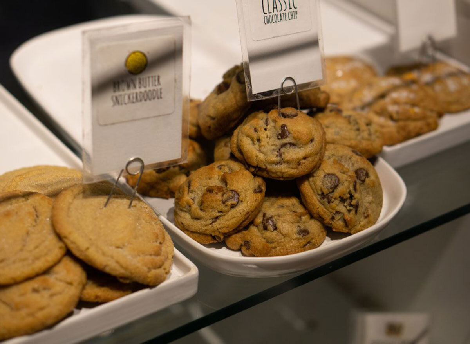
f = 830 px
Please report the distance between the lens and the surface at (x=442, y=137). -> Approx. 82.6 centimeters.
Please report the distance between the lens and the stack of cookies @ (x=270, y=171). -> Approx. 65.4 centimeters.
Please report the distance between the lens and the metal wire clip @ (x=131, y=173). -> Approx. 63.8 centimeters.
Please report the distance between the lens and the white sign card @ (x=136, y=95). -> Approx. 61.1 centimeters.
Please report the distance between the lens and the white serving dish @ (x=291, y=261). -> Approx. 64.2 centimeters.
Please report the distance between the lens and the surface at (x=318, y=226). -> Approx. 67.4 centimeters.
